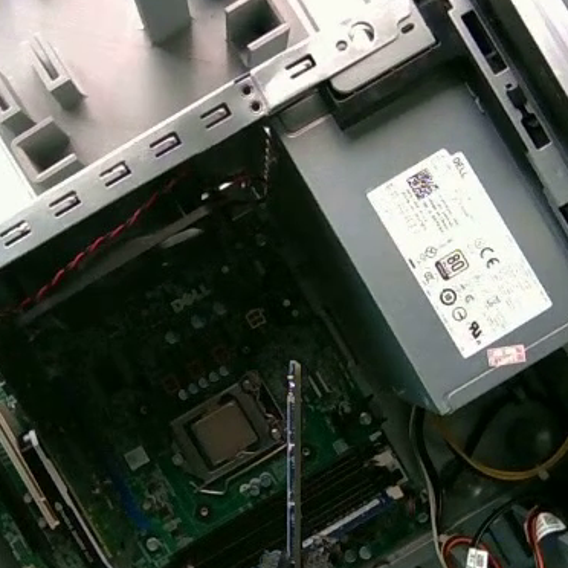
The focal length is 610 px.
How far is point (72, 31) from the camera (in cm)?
39.2
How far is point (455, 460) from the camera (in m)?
0.396
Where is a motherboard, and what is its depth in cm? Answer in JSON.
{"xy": [125, 467], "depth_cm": 38.4}
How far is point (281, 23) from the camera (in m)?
0.358
